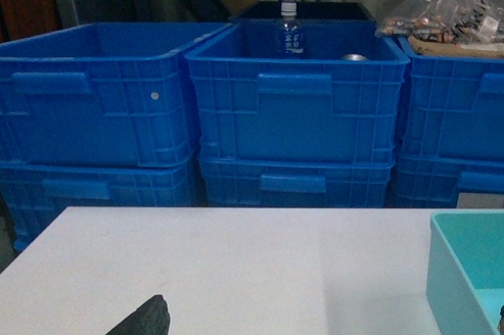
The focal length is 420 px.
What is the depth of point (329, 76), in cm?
56.7
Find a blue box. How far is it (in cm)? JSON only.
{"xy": [428, 182], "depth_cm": 69.6}
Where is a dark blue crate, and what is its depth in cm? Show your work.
Pixel: (253, 184)
Opposite edges: (206, 182), (386, 187)
Span in pixels = sqrt((386 - 206)^2 + (187 - 182)^2) = 180 px
Physical span ≈ 29.1 cm
Distance from the camera = focal length * physical span / span in pixels = 420 * 29.1 / 180 = 67.9 cm
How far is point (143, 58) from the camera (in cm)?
53.6
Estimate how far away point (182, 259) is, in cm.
52.1
